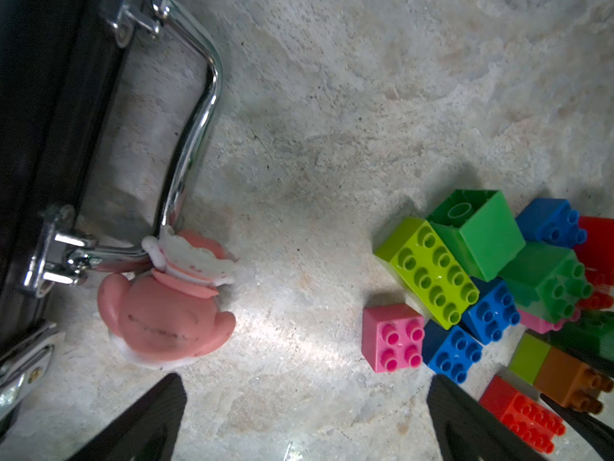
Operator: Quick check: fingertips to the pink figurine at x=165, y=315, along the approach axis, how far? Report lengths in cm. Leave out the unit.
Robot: 1.8
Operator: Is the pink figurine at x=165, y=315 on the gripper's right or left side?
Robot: left
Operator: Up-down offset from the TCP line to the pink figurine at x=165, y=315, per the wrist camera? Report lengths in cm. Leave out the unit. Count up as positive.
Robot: 1.3
